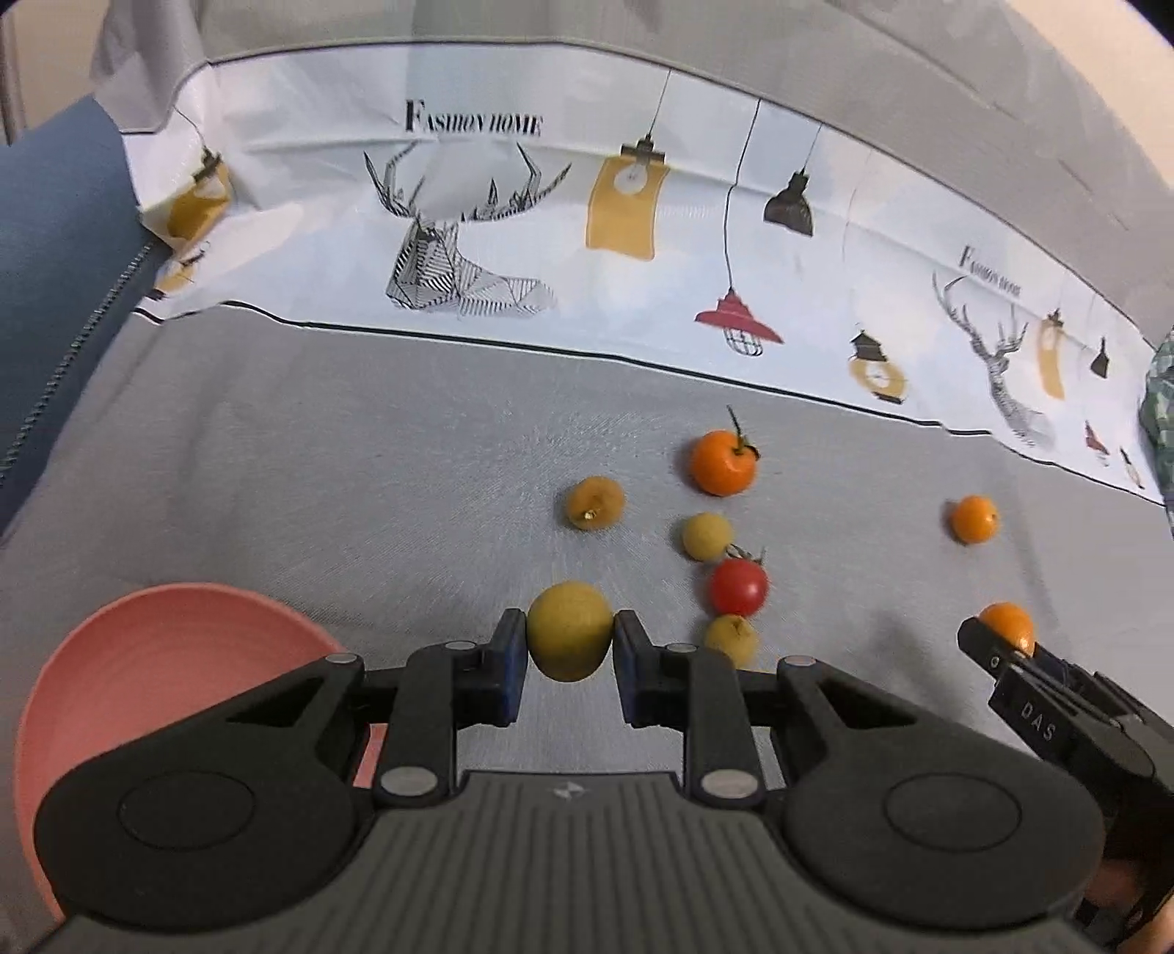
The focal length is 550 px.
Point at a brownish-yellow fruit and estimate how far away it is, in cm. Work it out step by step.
Position in the image: (595, 501)
Opposite edges: (563, 503), (625, 503)
Apparent span = 625 − 563 = 62 px
Actual span ≈ 3.2 cm
Distance from the camera = focal length × actual span / apparent span = 550 × 3.2 / 62 = 28.4 cm
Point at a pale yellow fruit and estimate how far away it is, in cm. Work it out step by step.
Position in the image: (706, 536)
Opposite edges: (680, 532), (732, 542)
Apparent span = √((732 − 680)² + (542 − 532)²) = 53 px
Actual span ≈ 2.8 cm
Distance from the camera = focal length × actual span / apparent span = 550 × 2.8 / 53 = 29.1 cm
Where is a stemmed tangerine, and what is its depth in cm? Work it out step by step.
Position in the image: (723, 461)
Opposite edges: (701, 436), (752, 483)
Apparent span = √((752 − 701)² + (483 − 436)²) = 69 px
Actual span ≈ 4.0 cm
Distance from the camera = focal length × actual span / apparent span = 550 × 4.0 / 69 = 31.9 cm
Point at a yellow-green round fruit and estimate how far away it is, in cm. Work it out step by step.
Position in the image: (569, 630)
Opposite edges: (570, 581), (570, 682)
Apparent span = 682 − 581 = 101 px
Actual span ≈ 2.6 cm
Distance from the camera = focal length × actual span / apparent span = 550 × 2.6 / 101 = 14.2 cm
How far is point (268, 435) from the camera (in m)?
0.274
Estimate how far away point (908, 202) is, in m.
0.440
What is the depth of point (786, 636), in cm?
27.2
